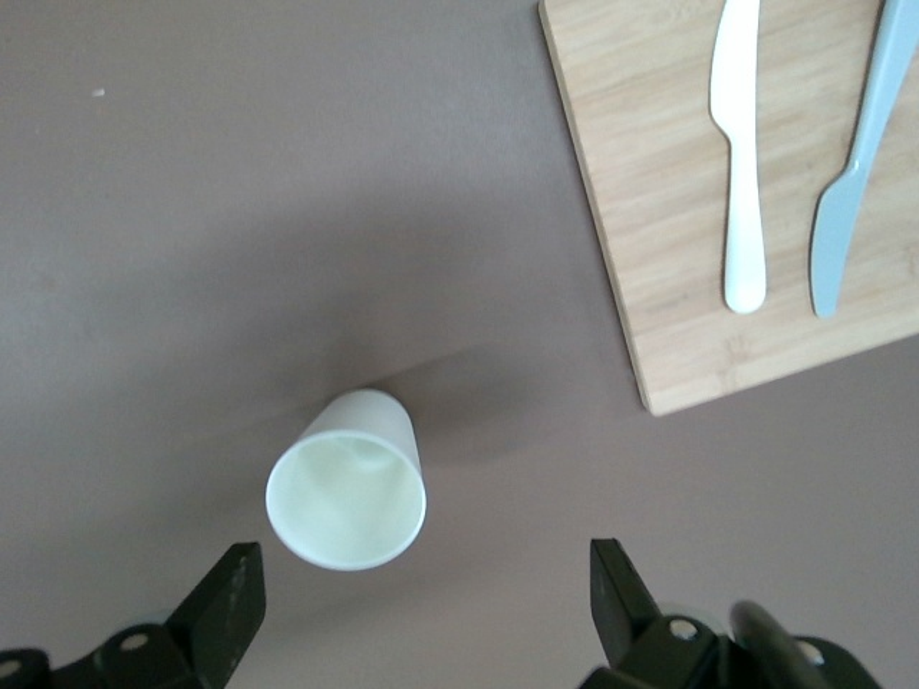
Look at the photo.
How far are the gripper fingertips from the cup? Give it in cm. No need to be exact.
16

